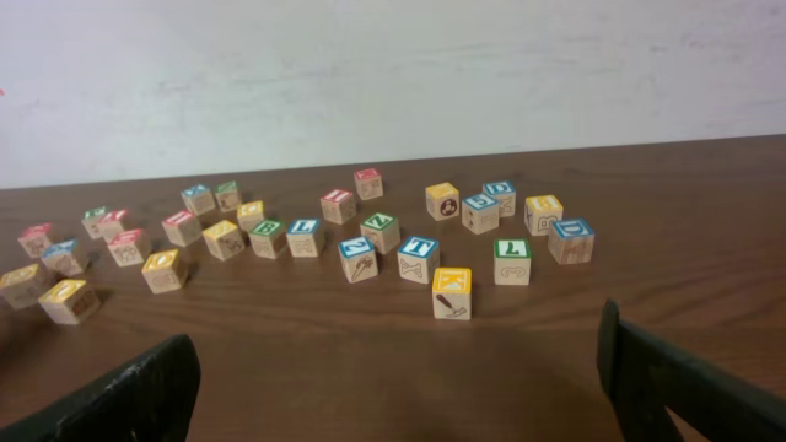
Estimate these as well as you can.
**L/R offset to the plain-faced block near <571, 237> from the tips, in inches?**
6.3in to the right

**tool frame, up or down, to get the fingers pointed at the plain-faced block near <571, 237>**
down

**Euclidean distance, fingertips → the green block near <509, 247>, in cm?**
about 27.6cm

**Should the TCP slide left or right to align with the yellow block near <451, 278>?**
right

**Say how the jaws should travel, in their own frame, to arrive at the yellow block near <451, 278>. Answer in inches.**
1.9in to the right, then 4.2in down, then 8.0in forward

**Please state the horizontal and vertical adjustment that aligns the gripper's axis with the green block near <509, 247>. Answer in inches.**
4.1in to the right, then 3.8in down

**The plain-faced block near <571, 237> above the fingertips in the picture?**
yep

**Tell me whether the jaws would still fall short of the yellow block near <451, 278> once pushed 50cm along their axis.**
nope

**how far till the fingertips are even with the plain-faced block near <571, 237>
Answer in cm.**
about 24.4cm

